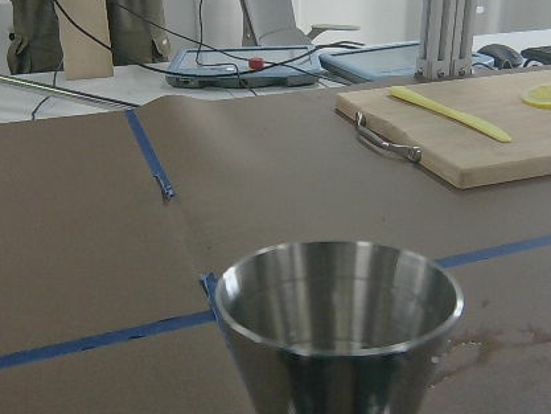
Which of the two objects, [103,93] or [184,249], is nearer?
[184,249]

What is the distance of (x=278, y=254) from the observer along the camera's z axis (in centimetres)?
19.2

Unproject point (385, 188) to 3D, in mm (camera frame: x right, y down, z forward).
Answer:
(86, -15, 479)

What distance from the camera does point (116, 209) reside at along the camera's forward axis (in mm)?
454

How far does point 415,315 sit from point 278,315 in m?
0.041

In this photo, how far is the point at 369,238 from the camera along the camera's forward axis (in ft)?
1.340

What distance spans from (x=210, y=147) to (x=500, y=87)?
1.098 feet

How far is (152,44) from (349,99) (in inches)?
44.93

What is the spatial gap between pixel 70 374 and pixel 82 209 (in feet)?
0.596

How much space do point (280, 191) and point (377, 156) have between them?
0.111 meters

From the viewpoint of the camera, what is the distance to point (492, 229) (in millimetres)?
417

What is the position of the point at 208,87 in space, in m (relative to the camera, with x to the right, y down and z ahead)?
(-0.126, -0.222, 1.138)

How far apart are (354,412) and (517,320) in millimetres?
206

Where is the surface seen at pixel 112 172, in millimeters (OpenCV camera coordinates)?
(-137, -29, 519)

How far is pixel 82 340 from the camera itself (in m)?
0.320

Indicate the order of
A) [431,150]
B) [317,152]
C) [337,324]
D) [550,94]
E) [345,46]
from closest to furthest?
[337,324]
[431,150]
[317,152]
[550,94]
[345,46]

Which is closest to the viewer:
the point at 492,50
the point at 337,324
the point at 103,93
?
the point at 337,324

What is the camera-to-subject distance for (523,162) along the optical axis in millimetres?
482

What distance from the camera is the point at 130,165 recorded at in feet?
1.739

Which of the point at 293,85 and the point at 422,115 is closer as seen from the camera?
the point at 422,115

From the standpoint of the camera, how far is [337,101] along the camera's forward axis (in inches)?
26.01

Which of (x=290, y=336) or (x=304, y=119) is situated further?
(x=304, y=119)

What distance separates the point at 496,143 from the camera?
51.7cm
